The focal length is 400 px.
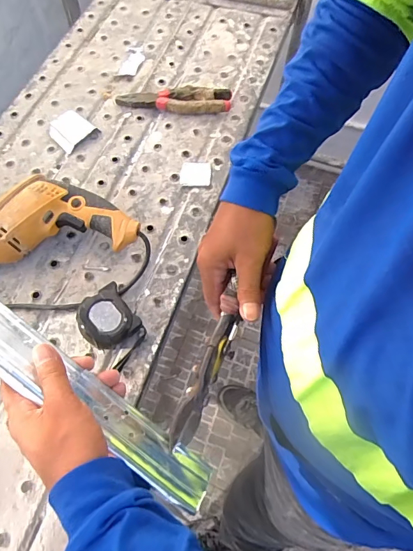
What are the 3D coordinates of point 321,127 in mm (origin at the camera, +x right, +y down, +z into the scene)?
(102, -134, 360)

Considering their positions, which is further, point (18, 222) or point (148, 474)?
point (18, 222)

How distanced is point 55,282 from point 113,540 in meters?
0.342

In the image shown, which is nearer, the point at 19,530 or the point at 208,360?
the point at 19,530

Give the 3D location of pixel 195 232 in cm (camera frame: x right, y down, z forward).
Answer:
(-1.7, -6.3, 57.1)

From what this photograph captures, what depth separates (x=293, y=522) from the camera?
0.541 metres

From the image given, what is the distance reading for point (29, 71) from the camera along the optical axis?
1.061m

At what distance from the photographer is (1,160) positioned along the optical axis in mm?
618

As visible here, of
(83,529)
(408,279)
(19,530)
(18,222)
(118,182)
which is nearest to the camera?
(408,279)

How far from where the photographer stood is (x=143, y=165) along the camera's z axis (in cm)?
62.0

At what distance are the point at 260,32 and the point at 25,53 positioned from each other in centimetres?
67.2

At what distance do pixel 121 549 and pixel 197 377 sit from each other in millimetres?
1134

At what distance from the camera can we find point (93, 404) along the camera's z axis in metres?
0.339

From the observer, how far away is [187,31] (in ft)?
2.549

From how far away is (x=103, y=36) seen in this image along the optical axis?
763 mm

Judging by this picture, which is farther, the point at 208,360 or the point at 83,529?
the point at 208,360

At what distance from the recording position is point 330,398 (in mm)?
284

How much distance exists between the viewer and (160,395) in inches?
52.87

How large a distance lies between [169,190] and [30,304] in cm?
26.1

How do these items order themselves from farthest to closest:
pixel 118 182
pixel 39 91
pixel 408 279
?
pixel 39 91
pixel 118 182
pixel 408 279

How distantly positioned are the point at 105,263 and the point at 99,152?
0.691ft

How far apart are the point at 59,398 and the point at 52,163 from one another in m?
0.448

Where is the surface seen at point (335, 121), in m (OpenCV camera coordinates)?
(0.117, -0.142, 0.368)
